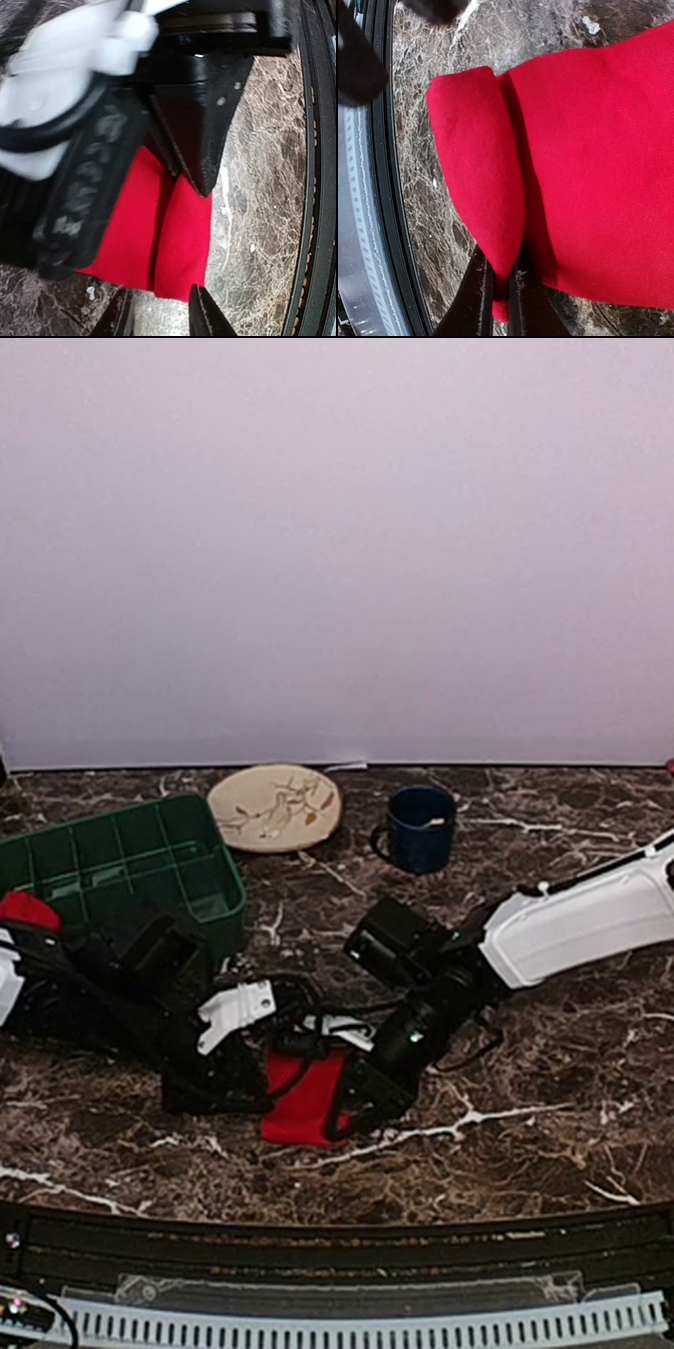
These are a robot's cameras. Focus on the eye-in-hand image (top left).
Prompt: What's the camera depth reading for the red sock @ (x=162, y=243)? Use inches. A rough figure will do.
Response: roughly 5 inches

